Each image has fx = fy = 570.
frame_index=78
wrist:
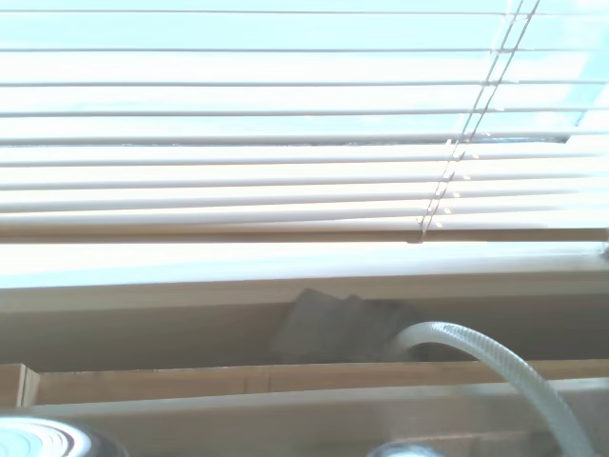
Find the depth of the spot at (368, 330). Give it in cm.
45.1 cm
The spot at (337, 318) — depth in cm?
45.1 cm
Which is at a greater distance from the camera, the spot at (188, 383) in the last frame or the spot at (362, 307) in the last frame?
The spot at (362, 307) in the last frame
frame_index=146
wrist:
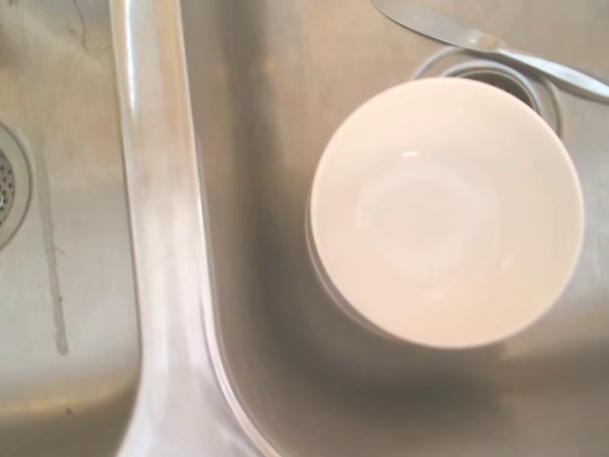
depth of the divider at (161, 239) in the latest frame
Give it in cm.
21.8 cm
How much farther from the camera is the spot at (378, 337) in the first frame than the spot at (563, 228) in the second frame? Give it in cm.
13.0 cm
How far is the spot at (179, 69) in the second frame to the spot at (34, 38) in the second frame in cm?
26.5 cm
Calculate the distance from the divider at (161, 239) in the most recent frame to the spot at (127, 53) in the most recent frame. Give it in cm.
7.4 cm
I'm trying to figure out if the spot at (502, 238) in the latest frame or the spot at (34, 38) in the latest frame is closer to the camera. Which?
The spot at (502, 238) in the latest frame
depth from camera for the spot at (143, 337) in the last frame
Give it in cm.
21.4 cm
